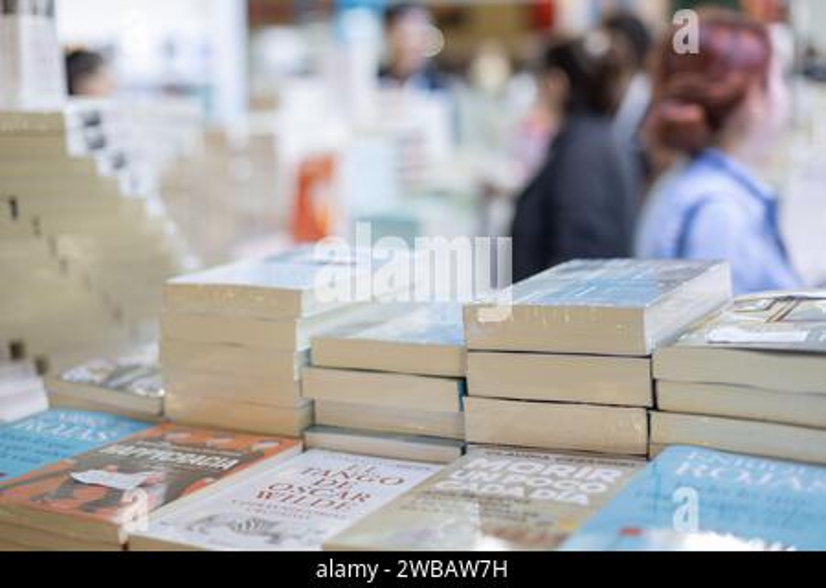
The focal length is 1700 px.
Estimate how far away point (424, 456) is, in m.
1.163
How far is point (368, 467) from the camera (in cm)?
115.6
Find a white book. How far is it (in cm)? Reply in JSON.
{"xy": [285, 506], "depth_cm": 107.9}
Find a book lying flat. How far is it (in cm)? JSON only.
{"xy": [494, 504], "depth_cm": 102.6}
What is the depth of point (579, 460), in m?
1.097
